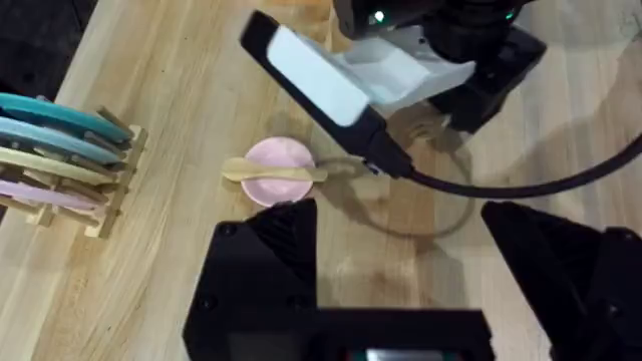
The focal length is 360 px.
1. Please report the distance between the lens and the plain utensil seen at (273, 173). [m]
Approx. 0.379 m
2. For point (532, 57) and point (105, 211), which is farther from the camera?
Point (105, 211)
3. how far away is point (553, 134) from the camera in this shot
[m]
Approx. 0.395 m
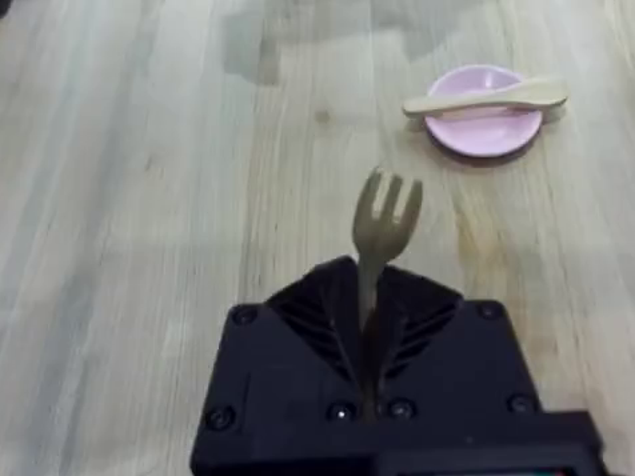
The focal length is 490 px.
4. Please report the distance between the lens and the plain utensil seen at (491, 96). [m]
Approx. 0.320 m
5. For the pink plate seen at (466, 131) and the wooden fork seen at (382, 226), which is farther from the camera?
The pink plate
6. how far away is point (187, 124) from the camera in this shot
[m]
Approx. 0.376 m
